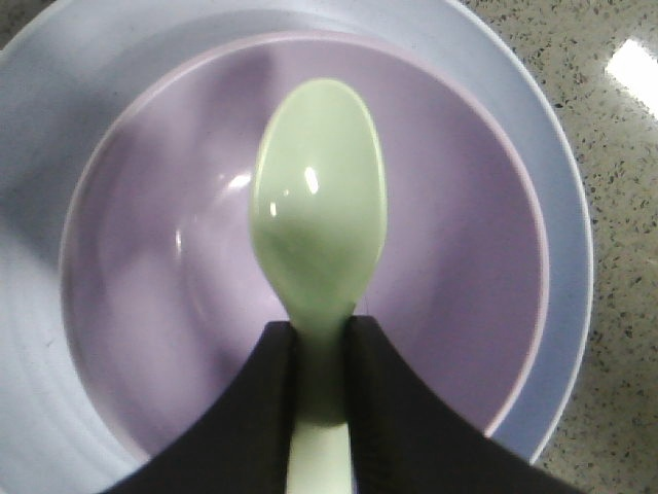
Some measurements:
> Assuming grippers parked at each side edge of the image and the closer one picks things up, will the left gripper pick up the plate at x=72, y=72?
yes
> Suppose another picture is butted against this photo's left edge. Is the plate at x=72, y=72 nearer that shared border than the opposite edge?
yes
